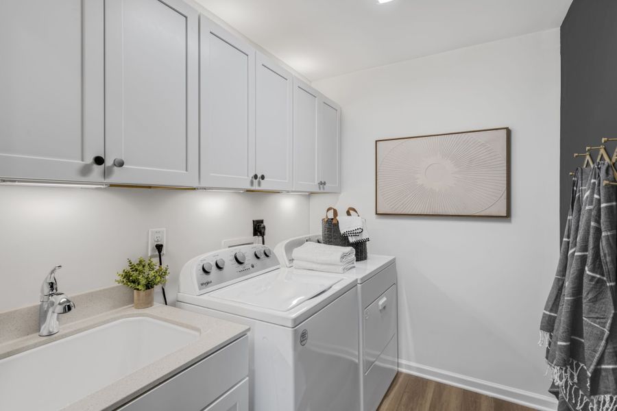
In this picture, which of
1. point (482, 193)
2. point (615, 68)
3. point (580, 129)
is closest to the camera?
point (615, 68)

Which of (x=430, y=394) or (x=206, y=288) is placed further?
(x=430, y=394)

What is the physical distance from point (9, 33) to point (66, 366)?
1043 mm

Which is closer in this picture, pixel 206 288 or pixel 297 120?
pixel 206 288

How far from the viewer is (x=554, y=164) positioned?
2.01 m

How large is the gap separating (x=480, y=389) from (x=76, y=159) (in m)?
2.71

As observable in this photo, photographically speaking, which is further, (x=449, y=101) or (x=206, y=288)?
(x=449, y=101)

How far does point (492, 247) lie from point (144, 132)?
221 centimetres

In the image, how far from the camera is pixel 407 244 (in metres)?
2.47

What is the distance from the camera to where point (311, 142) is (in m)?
2.22

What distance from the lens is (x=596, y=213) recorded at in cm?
110

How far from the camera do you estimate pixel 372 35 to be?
2.07 metres

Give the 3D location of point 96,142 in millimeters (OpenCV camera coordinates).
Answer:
(-670, -200, 1001)

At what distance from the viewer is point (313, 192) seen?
229 cm

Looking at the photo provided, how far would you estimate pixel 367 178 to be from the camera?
8.58 feet

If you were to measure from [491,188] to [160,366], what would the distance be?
7.11ft

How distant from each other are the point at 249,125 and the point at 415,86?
1452 millimetres

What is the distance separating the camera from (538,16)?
6.16 feet

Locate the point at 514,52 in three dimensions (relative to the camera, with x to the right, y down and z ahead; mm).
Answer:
(1370, -1019, 2109)

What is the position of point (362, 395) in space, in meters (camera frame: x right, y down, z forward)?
(0.31, 1.09, 1.81)

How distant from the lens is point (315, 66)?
253 cm

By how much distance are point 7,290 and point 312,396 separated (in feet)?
3.92

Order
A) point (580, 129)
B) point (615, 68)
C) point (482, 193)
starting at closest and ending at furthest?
1. point (615, 68)
2. point (580, 129)
3. point (482, 193)
